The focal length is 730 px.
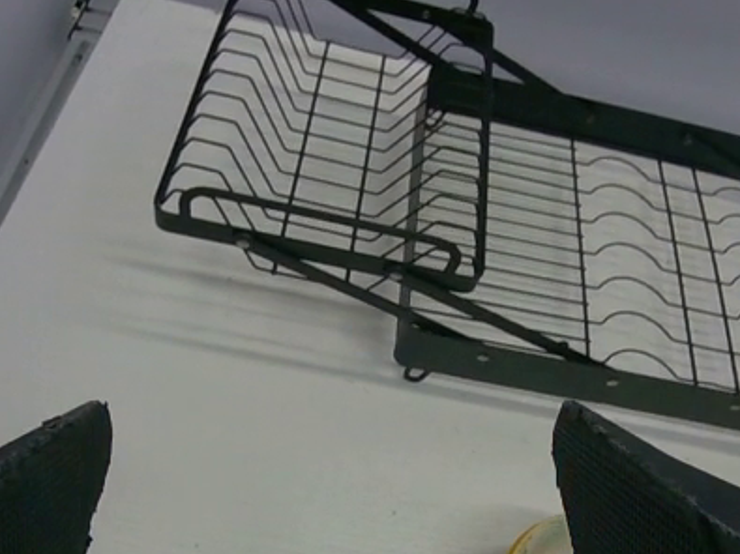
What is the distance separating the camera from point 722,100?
77.4cm

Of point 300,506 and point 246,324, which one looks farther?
point 246,324

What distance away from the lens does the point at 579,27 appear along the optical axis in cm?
72.3

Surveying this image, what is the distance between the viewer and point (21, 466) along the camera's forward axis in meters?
0.112

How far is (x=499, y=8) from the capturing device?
716 mm

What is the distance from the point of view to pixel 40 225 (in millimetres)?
564

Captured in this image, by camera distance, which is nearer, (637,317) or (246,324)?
(246,324)

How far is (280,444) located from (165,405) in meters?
0.084

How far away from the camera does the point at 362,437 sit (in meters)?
0.516

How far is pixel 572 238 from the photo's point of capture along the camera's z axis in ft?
2.120

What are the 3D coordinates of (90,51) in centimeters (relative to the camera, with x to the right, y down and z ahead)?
(-25.9, -20.8, 68.8)

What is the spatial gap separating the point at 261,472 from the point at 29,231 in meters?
0.262

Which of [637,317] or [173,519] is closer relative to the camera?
[173,519]

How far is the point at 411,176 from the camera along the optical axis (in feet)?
2.104

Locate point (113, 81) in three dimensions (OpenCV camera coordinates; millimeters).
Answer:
(-230, -174, 662)

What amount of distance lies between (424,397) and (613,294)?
7.78 inches

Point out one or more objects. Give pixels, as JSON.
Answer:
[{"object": "black wire dish rack", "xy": [634, 276]}]

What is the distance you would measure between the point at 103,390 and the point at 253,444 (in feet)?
0.362
